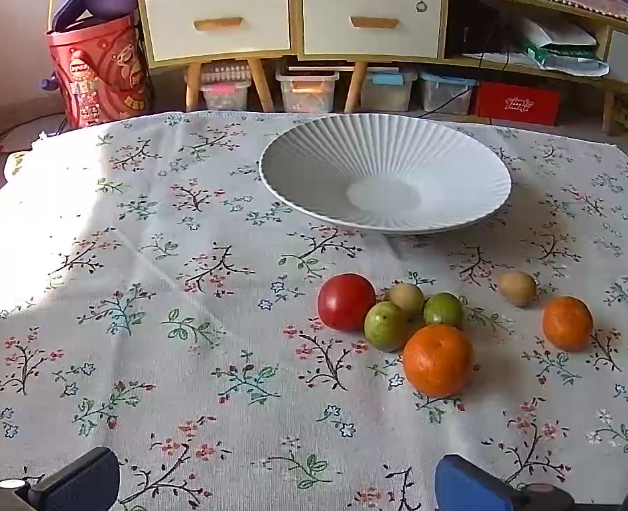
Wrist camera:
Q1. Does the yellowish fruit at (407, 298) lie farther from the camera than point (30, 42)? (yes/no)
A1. no

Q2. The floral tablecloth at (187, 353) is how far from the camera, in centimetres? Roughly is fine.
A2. 29 centimetres

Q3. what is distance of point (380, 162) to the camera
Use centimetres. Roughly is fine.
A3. 46 centimetres

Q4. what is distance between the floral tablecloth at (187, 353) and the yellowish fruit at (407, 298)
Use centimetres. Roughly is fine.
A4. 14 centimetres

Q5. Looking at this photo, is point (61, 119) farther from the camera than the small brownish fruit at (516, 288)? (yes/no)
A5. yes

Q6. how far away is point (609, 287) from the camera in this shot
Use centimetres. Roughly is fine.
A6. 36 centimetres

